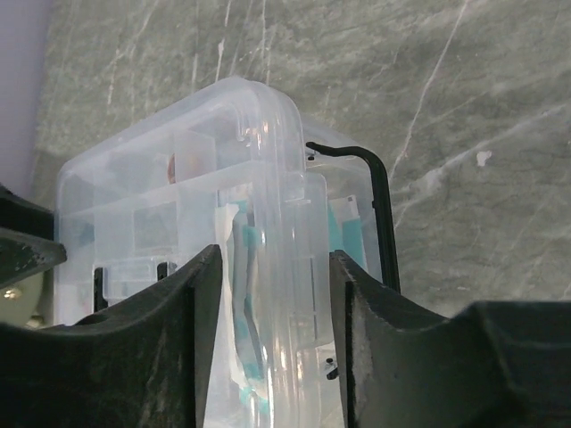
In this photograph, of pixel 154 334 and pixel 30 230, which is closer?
pixel 154 334

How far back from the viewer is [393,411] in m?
0.063

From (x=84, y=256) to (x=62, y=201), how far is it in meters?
0.054

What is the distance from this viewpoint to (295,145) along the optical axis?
15.0 cm

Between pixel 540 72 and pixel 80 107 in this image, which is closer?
pixel 540 72

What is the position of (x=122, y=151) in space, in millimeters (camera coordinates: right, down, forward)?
(-106, -38, 219)

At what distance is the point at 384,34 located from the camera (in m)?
0.254

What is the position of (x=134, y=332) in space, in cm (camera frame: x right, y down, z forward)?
(-2.8, 2.2, 6.3)

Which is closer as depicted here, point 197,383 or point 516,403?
point 516,403

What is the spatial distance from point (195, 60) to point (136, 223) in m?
0.247

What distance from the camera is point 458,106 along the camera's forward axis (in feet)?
0.728

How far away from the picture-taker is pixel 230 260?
0.504ft

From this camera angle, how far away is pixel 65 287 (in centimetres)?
25.0

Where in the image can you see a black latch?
(375, 205)

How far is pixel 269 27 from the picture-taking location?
32.0 cm

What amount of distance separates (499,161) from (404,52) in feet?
0.329

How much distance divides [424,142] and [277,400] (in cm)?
18.1

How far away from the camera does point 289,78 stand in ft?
0.995
